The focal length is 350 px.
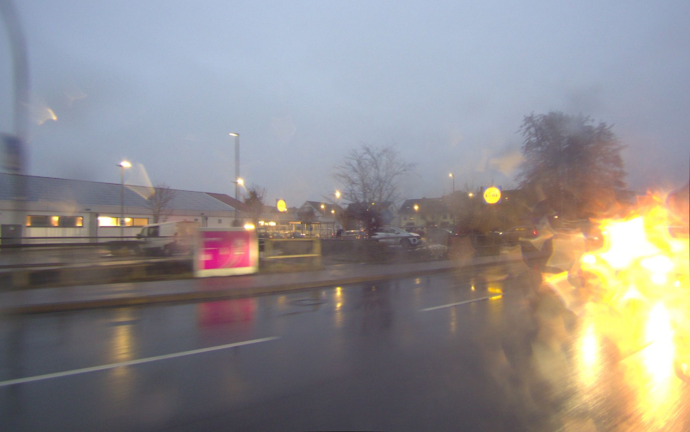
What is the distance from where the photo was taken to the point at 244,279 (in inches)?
431

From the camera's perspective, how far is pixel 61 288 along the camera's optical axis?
27.4ft

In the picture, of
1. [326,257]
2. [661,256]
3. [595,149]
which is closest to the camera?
[661,256]

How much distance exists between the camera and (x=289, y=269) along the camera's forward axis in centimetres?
1152

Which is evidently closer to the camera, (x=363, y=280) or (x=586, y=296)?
(x=586, y=296)

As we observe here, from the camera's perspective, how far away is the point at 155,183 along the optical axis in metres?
27.1

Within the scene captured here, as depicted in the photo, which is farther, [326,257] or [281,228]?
[281,228]

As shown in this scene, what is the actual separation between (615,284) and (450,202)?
28.8 m

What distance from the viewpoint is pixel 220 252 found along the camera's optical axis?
10676mm

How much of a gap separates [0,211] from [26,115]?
1158 inches

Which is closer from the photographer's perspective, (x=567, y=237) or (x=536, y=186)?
(x=567, y=237)

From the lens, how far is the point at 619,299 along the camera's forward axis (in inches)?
325

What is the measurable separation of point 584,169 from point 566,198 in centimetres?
1476

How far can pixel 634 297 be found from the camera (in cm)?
811

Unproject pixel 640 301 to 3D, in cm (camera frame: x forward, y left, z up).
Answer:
(794, -658, -177)

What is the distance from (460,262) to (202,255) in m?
9.62

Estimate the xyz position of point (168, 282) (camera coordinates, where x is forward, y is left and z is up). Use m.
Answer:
(8.97, 4.54, -1.54)

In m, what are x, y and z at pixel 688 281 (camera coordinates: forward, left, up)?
(9.45, -9.09, -1.61)

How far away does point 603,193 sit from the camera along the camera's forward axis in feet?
141

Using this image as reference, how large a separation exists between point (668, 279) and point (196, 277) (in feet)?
38.7

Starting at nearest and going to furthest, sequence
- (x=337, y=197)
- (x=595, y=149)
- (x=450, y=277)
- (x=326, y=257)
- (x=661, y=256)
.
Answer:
1. (x=661, y=256)
2. (x=326, y=257)
3. (x=450, y=277)
4. (x=337, y=197)
5. (x=595, y=149)

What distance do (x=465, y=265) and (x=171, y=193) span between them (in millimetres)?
22797

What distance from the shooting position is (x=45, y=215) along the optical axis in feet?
103
